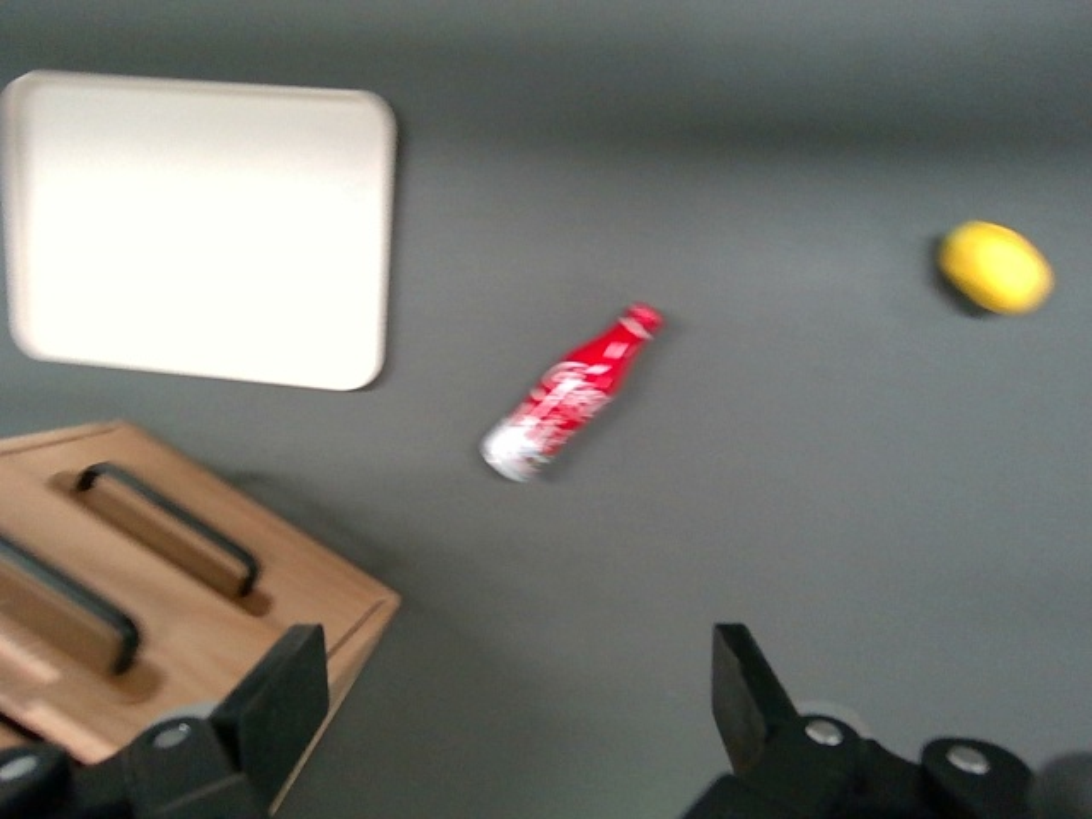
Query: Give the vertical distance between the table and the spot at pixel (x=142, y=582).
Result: Approximately 20.0 centimeters.
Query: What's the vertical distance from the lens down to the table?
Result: Approximately 61.2 centimeters.
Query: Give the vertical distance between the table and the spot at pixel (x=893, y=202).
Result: Approximately 0.0 centimeters.
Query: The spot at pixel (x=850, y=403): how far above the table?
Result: Approximately 0.0 centimeters.
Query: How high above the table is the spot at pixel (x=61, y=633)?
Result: Approximately 28.2 centimeters.
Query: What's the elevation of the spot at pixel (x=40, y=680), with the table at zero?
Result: Approximately 30.8 centimeters.
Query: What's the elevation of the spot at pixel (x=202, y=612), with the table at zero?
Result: Approximately 19.1 centimeters.
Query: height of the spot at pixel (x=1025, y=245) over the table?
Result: Approximately 2.8 centimeters.
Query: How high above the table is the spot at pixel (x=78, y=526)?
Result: Approximately 18.7 centimeters.
